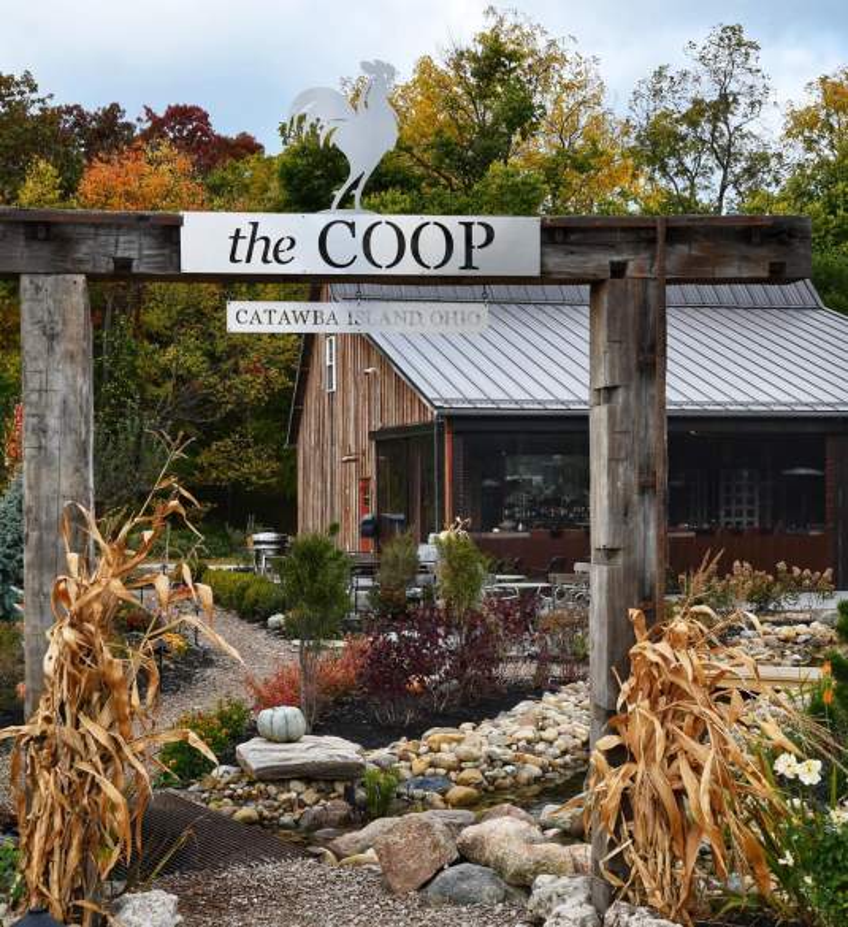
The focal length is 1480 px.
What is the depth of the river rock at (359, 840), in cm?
810.2
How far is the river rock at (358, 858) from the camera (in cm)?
762.9
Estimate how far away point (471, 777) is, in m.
10.242
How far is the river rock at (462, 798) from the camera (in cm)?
984.8
